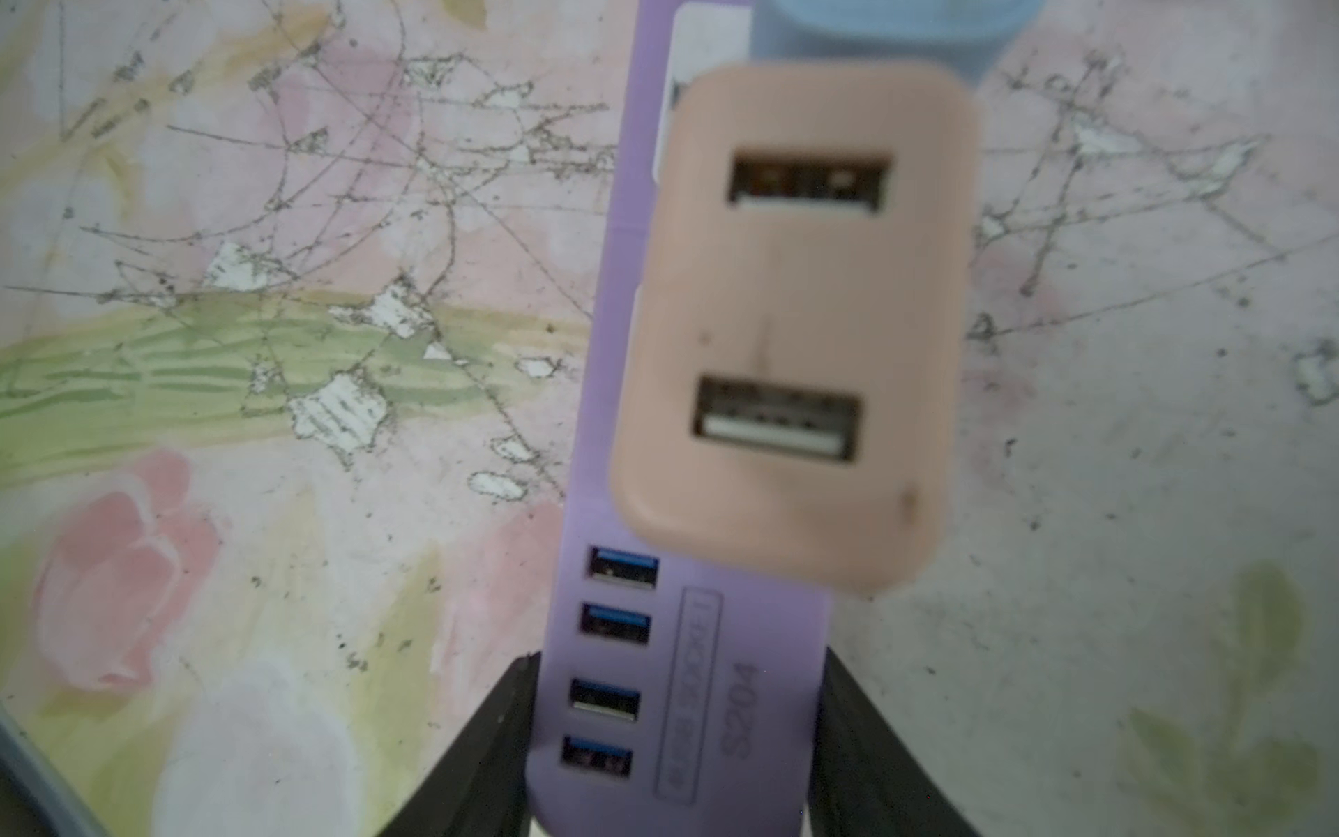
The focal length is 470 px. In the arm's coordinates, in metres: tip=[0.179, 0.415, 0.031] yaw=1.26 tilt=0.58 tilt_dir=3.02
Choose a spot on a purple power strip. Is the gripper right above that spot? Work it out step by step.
Purple power strip: pixel (699, 768)
Spot straight below the gripper: (665, 678)
Gap right in the picture ≈ 0.008 m
Gap up in the picture ≈ -0.006 m
Picture right, in the arm's axes = (cos(yaw), sin(yaw)) = (cos(1.26), sin(1.26)) = (0.306, 0.952)
Picture up, in the arm's axes = (-sin(yaw), cos(yaw)) = (-0.952, 0.306)
Move = gap right · picture right + gap up · picture up = 0.008 · (0.306, 0.952) + (-0.006) · (-0.952, 0.306) = (0.008, 0.006) m
Target = tip + move = (0.179, 0.415) + (0.008, 0.006) = (0.187, 0.421) m
Length of the move = √(0.008² + 0.006²) = 0.010 m
Lined up (within 0.02 m)? 0.010 < 0.02, so yes
